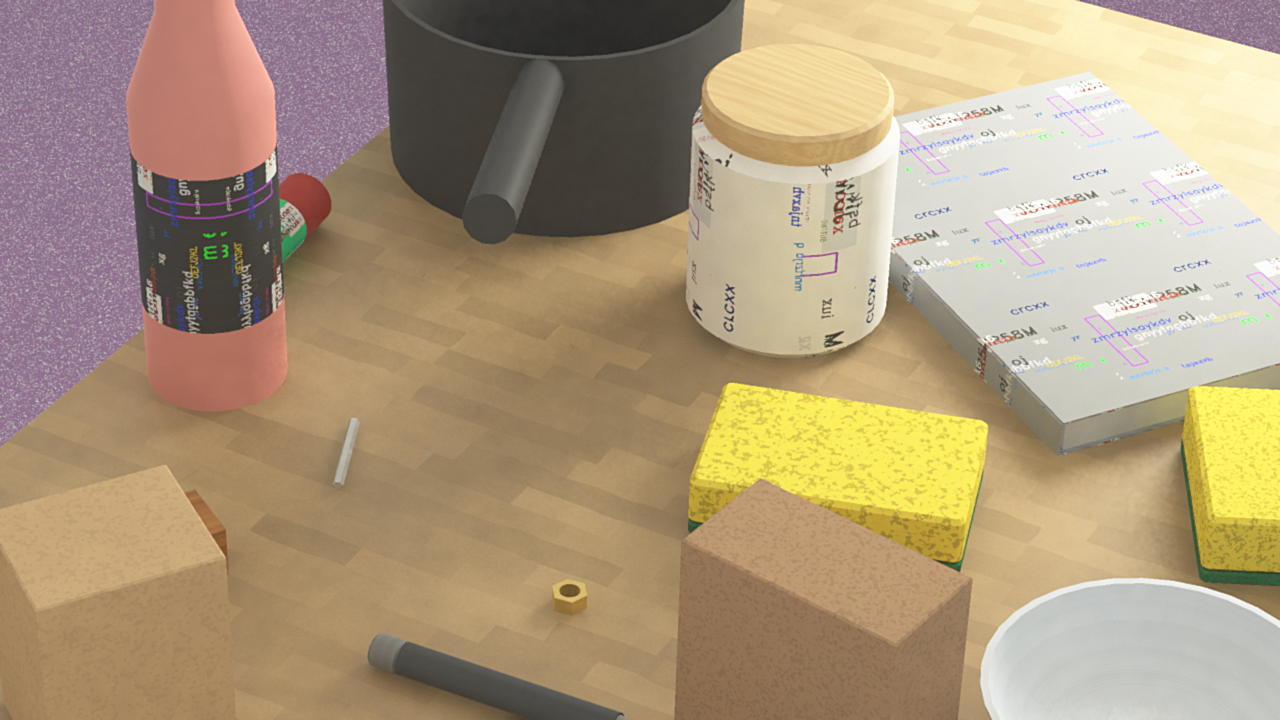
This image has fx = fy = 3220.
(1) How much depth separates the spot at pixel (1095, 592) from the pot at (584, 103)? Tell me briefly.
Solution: It's 21 cm deeper.
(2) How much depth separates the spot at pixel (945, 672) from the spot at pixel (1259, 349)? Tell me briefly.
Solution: It's 24 cm deeper.
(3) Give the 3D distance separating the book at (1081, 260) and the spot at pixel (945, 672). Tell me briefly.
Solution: I'd say 35 cm.
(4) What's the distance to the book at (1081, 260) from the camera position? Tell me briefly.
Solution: It's about 145 cm away.
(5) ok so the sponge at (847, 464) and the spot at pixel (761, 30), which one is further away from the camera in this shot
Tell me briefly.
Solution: The more distant is the spot at pixel (761, 30).
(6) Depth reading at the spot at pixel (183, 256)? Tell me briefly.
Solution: That's 132 cm.
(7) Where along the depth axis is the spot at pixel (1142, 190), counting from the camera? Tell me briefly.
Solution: Maybe 150 cm.
